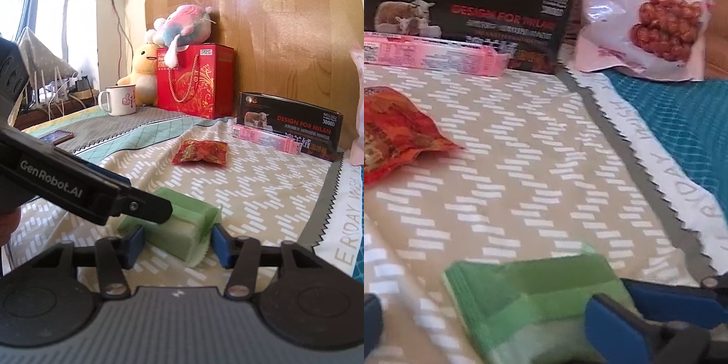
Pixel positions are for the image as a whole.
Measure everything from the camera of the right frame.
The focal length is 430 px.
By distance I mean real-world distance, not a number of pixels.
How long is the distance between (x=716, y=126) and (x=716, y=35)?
0.977 feet

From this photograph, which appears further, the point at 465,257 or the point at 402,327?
the point at 465,257

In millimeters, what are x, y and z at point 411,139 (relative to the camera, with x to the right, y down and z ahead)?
(-74, -24, 227)

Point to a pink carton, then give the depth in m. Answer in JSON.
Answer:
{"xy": [429, 56], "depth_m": 0.331}

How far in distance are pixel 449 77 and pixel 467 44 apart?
1.52 inches

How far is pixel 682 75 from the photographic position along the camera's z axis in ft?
1.650

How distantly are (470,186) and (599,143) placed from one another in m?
0.125

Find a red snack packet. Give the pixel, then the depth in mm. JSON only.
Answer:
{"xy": [369, 135], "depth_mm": 217}

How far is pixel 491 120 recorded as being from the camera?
0.293 m

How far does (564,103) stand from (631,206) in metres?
0.123

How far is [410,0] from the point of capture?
0.321m

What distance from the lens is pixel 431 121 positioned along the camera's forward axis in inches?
9.92

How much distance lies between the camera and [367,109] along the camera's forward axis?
233 mm

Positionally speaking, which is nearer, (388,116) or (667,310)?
(667,310)

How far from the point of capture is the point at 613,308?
12.3cm

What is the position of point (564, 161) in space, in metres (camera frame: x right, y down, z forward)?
(0.012, -0.013, 0.280)

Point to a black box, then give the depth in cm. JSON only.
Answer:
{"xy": [463, 7], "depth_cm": 34.5}

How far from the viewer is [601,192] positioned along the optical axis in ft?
0.870

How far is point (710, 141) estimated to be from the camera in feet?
1.320

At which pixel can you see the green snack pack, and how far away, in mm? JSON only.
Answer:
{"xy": [531, 315], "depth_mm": 146}

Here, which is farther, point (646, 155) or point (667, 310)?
point (646, 155)

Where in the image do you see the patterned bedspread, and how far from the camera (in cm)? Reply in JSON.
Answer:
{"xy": [507, 177], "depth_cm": 24.6}
